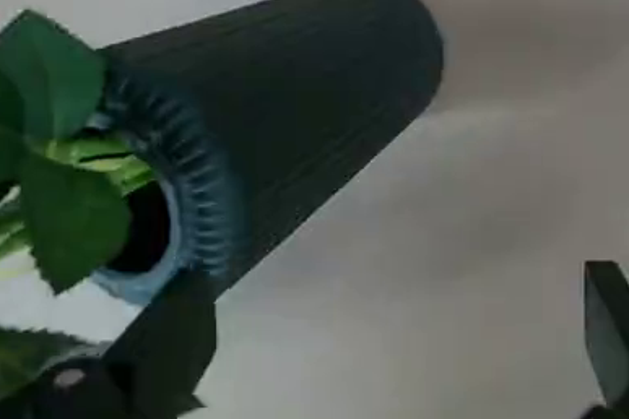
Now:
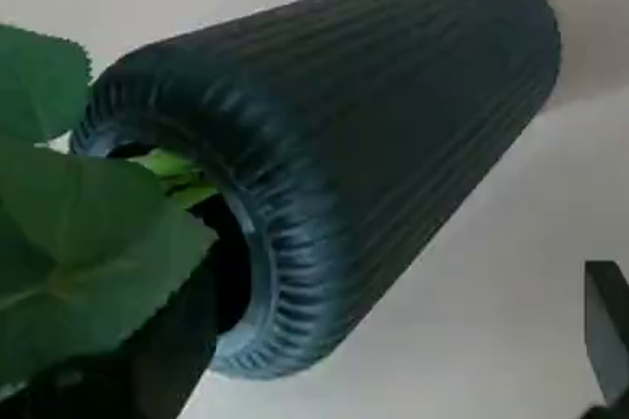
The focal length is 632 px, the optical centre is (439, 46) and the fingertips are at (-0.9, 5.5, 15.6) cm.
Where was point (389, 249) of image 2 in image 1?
[276, 222]
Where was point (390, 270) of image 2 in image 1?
[275, 237]
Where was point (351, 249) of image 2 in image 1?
[247, 220]
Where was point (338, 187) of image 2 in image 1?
[244, 173]
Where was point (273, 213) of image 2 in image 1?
[193, 190]
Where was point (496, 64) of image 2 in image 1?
[382, 79]
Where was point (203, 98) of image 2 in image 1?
[147, 101]
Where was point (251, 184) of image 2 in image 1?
[178, 168]
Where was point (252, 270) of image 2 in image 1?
[171, 230]
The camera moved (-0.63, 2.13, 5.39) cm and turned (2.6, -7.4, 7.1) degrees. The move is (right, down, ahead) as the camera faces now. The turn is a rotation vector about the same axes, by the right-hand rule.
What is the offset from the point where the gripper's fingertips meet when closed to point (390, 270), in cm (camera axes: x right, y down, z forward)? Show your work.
Match in image 1: (275, 237)
Lens distortion: small
Corrected for the turn = (275, 237) rotated by (-2.6, 7.4, -7.1) degrees = (384, 278)
Disparity in y = 278 − 270 = 8 px, too small to triangulate
Depth ≈ 15.7 cm
Right of the camera = (x − centre x) × depth / focal length = (390 − 439) × 15.7 / 632 = -1.2 cm
Down from the camera = (y − centre y) × depth / focal length = (270 − 46) × 15.7 / 632 = 5.6 cm
From the fingertips = (right, down, depth) − fingertips = (-1.2, 5.6, 15.7) − (-0.9, 5.5, 15.6) = (-0.3, 0.1, 0.1) cm
Between the fingers? yes
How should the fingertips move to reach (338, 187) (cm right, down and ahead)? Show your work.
Match in image 1: (244, 173)
Lens distortion: small
Corrected for the turn = (244, 173) rotated by (-2.6, 7.4, -7.1) degrees = (347, 217)
Disparity in y = 217 − 187 = 30 px
Pixels from centre = 217 − 46 = 171 px
Depth = (focal length × move down − pixels from centre × move ahead) / disparity = (632 × 2.13 − 171 × 5.39) / 30 = (1346.16 − 921.69) / 30 = 424.47 / 30 = 14.1 cm
Right of the camera = (x − centre x) × depth / focal length = (338 − 439) × 14.1 / 632 = -2.3 cm
Down from the camera = (y − centre y) × depth / focal length = (187 − 46) × 14.1 / 632 = 3.1 cm
From the fingertips = (right, down, depth) − fingertips = (-2.3, 3.1, 14.1) − (-0.9, 5.5, 15.6) = (-1.4, -2.4, -1.5) cm
Between the fingers? no
